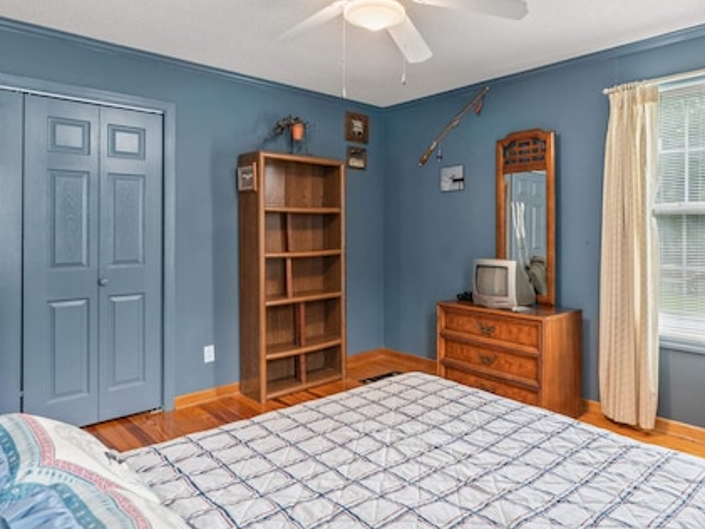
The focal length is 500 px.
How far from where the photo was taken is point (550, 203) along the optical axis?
11.3 feet

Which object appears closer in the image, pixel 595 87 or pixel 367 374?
pixel 595 87

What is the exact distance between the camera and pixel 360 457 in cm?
163

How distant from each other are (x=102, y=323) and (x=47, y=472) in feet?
8.48

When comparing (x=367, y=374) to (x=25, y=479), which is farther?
(x=367, y=374)

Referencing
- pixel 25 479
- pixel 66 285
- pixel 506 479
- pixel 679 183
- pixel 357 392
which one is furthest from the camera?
pixel 66 285

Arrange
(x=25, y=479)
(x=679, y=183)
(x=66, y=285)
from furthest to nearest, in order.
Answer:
(x=66, y=285)
(x=679, y=183)
(x=25, y=479)

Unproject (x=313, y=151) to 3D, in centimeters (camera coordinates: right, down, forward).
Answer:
(-32, -101, 442)

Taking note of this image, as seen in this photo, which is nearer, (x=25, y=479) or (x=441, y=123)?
(x=25, y=479)

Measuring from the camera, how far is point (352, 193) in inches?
187

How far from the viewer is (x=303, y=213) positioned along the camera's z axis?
164 inches

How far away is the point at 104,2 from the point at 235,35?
27.7 inches

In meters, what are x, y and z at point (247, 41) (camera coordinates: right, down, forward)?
(-0.66, -1.44, 3.22)

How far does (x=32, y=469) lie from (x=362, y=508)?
0.74 metres

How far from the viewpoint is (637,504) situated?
126cm

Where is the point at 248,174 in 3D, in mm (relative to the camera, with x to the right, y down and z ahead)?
(-752, -678, 3811)

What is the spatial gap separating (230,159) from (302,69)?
0.90m

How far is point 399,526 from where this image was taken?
1242 mm

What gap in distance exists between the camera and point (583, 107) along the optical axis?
3.26m

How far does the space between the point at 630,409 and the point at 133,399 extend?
3298 mm

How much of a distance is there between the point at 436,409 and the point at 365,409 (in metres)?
0.29

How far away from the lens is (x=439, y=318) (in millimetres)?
3763

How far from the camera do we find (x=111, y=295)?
3.56 meters
